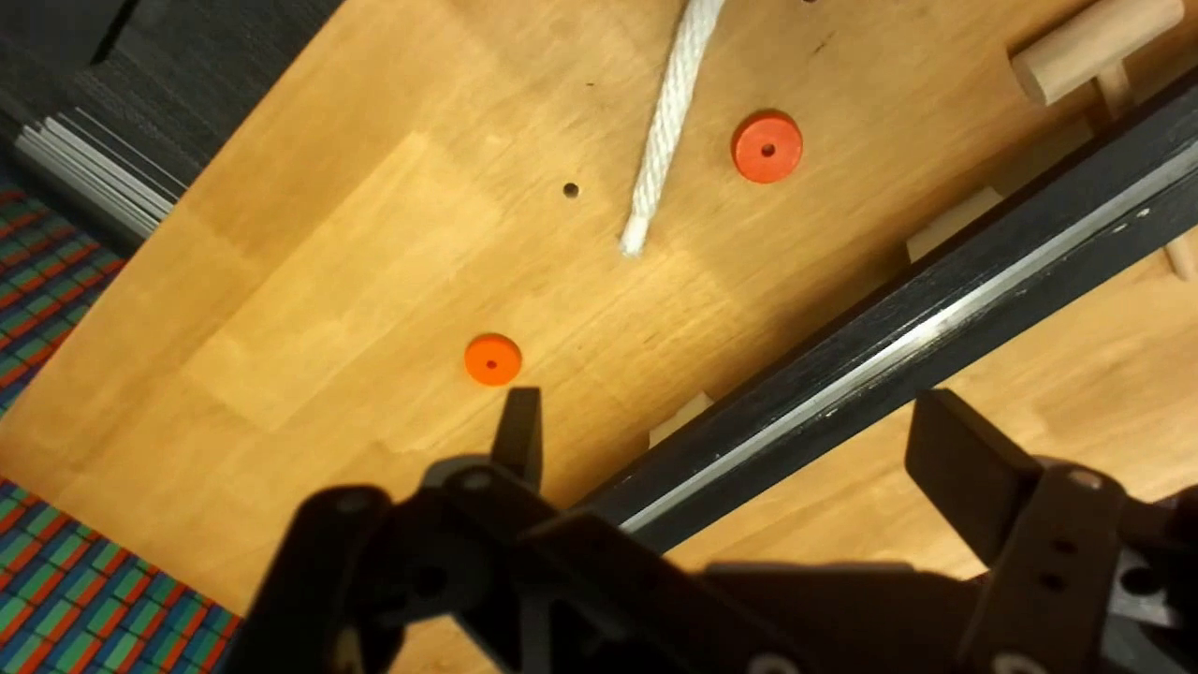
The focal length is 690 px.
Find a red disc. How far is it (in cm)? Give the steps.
Location: (767, 141)
Opposite edges: (767, 111), (767, 183)
Apparent size = 183 - 111 = 72 px
Physical size ≈ 3.8 cm
Depth = focal length × physical size / apparent size = 690 × 3.8 / 72 = 36.4 cm
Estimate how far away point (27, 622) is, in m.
0.759
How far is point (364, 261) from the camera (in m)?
0.438
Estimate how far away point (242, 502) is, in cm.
56.1
